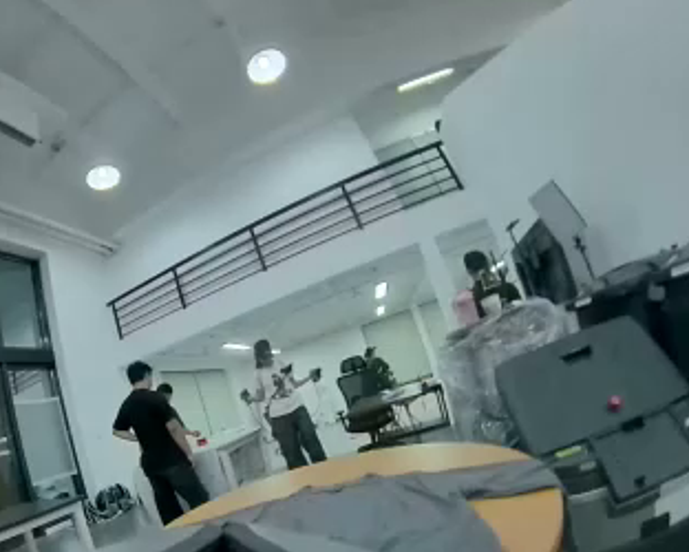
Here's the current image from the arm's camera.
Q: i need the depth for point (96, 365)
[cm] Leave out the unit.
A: 427
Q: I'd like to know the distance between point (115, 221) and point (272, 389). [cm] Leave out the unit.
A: 480
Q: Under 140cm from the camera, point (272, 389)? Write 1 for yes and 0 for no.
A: 0
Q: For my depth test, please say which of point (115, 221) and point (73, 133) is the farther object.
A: point (115, 221)
